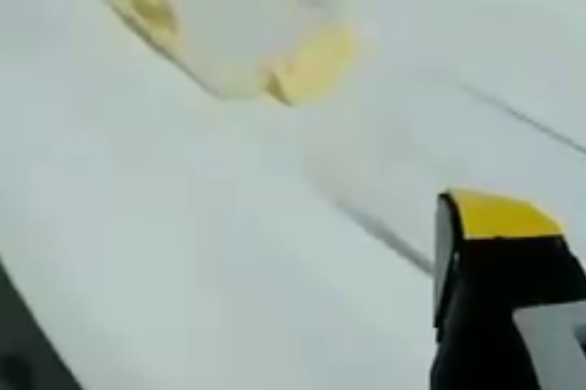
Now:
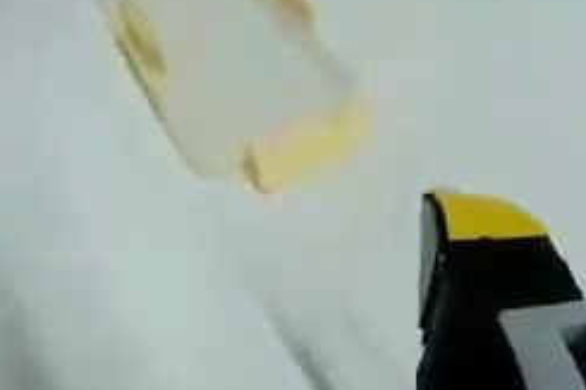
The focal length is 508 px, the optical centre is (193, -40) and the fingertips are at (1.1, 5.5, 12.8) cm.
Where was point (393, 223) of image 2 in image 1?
[411, 111]
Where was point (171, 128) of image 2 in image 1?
[188, 69]
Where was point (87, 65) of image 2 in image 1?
[100, 38]
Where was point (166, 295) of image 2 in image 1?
[227, 201]
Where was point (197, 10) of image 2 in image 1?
out of view
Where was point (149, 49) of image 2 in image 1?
[158, 9]
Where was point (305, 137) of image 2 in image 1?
[314, 57]
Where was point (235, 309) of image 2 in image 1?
[293, 199]
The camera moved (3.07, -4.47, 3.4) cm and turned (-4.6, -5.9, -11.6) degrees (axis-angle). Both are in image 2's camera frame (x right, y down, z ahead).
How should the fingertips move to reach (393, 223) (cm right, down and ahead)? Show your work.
Same point in image 1: (411, 111)
Lens distortion: too large to triangulate
Depth by eye ≈ 20.4 cm
Right of the camera ≈ 9.5 cm
Down from the camera ≈ 12.5 cm
From the fingertips = (right, down, depth) − fingertips = (9.5, 12.5, 20.4) − (1.1, 5.5, 12.8) = (8.4, 7.0, 7.6) cm
Would the fingertips close on that exact spot? no
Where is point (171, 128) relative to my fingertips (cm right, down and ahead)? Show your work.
Same point in image 1: (188, 69)
Lens distortion: small
Without the rotation = (188, 69) rotated by (4.6, 5.9, 11.6) degrees = (222, 29)
Disparity in y = 29 − 128 = -99 px
Pixels from centre = 29 − (-40) = 69 px
Depth = (focal length × move down − pixels from centre × move ahead) ÷ disparity = (508 × (-4.47) − 69 × 3.4) ÷ (-99) = (-2270.76 − 234.6) ÷ (-99) = -2505.36 ÷ (-99) = 25.3 cm
Right of the camera ≈ -1.2 cm
Down from the camera ≈ 8.7 cm
From the fingertips = (right, down, depth) − fingertips = (-1.2, 8.7, 25.3) − (1.1, 5.5, 12.8) = (-2.3, 3.2, 12.5) cm
Would the fingertips close on that exact spot? no
